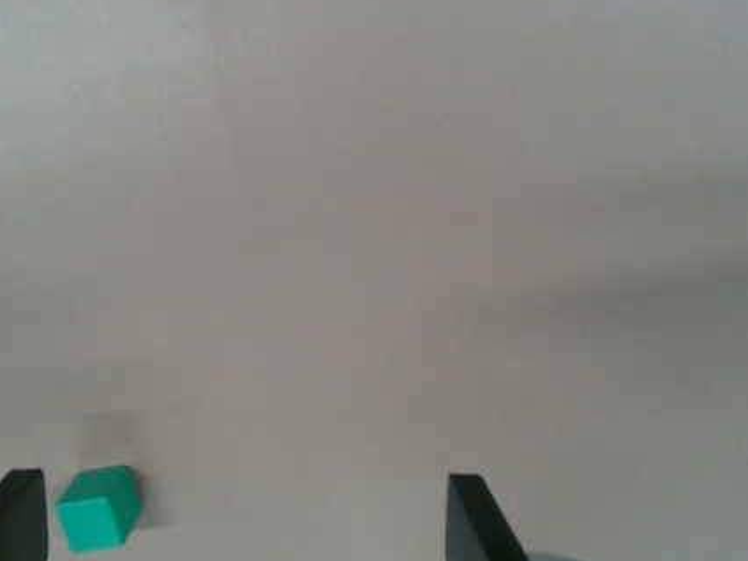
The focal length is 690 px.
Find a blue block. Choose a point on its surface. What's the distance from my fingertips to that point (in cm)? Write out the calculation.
Where the fingertips would meet: at (254, 491), depth ≈ 16.4 cm
Blue block: at (101, 505), depth ≈ 56.2 cm
Forward = object depth - fingertip depth = 56.2 - 16.4 = 39.8 cm
Right of the fingertips ≈ -15.3 cm
Down from the fingertips ≈ 15.8 cm
Straight-line distance = √(forward² + right² + down²) = √(39.8² + (-15.3)² + 15.8²) = 45.5 cm
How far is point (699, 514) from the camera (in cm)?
55.0
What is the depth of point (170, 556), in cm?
61.8
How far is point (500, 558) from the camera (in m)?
0.115
